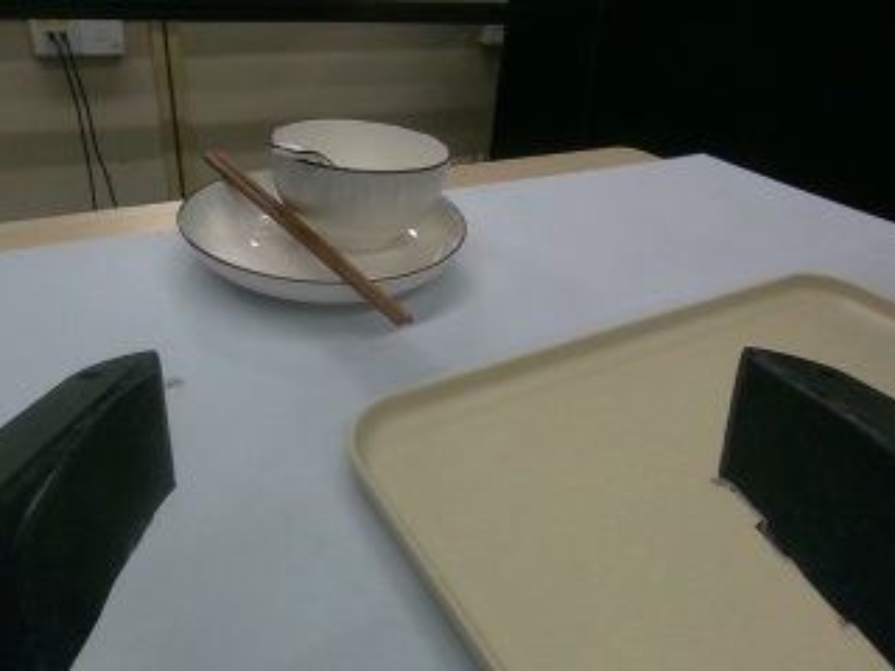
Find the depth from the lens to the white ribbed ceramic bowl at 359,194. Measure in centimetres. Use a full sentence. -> The depth of the white ribbed ceramic bowl at 359,194 is 34.8 centimetres.
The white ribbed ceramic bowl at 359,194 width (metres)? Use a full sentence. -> To grasp the white ribbed ceramic bowl at 359,194, the gripper must open about 0.101 metres.
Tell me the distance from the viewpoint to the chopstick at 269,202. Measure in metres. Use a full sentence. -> Measured from the camera, the chopstick at 269,202 is 0.382 metres away.
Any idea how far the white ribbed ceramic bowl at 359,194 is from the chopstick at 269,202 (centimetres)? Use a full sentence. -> Measured in 3D, the distance from the white ribbed ceramic bowl at 359,194 to the chopstick at 269,202 is 6.7 centimetres.
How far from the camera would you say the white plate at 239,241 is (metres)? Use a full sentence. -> The distance from the camera to the white plate at 239,241 is 0.400 metres.
